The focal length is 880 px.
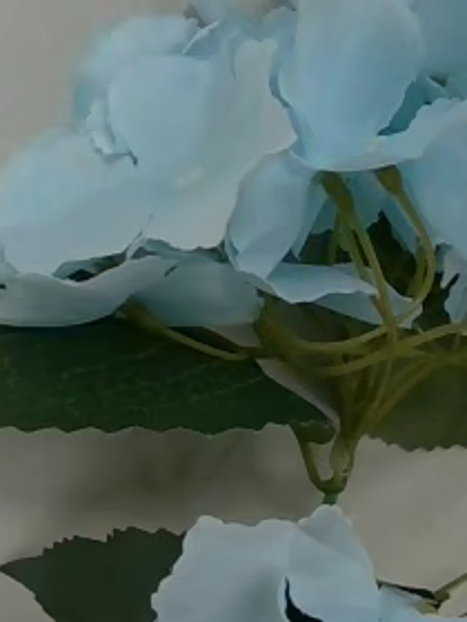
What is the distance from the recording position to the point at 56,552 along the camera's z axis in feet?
0.679

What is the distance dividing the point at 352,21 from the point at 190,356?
6.4 centimetres

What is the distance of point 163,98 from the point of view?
161mm

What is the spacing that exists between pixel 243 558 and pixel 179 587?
0.046ft

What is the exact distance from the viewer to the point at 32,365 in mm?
153

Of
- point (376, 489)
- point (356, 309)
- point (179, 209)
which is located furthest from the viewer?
point (376, 489)

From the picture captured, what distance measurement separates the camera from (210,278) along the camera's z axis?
0.151m

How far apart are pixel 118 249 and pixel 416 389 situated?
128mm

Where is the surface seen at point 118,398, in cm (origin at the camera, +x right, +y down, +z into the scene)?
(-2.0, 1.5, 14.8)

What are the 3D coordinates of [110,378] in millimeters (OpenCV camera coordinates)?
(-22, 12, 152)

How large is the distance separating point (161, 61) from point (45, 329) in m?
0.054

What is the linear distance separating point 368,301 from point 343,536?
0.161 feet

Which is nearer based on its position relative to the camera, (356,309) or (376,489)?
(356,309)

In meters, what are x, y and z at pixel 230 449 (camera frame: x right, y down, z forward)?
(-0.001, 0.037, 0.229)

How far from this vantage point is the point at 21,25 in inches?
7.71

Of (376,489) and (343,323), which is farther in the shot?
(376,489)

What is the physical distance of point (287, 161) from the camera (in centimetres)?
14.6

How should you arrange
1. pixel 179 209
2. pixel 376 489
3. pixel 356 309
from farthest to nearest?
1. pixel 376 489
2. pixel 356 309
3. pixel 179 209

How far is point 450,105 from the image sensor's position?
6.36 inches

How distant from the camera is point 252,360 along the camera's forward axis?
0.170m

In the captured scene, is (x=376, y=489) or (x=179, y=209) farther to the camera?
(x=376, y=489)

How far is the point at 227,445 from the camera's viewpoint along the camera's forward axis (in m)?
0.229

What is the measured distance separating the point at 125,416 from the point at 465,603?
0.552 ft
